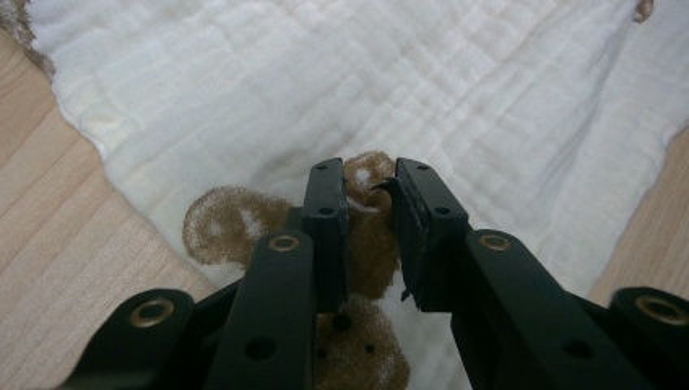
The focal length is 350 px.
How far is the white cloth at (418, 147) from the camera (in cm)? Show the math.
Real span ≈ 19.8 cm
Edge pixels: (96, 147), (665, 147)
Span in the image = 665 - 96 = 569 px
Distance from the camera = focal length · real span / span in the image = 350 · 19.8 / 569 = 12.2 cm
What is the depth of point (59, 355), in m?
0.10
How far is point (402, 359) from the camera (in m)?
0.10
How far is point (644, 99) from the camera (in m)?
0.13
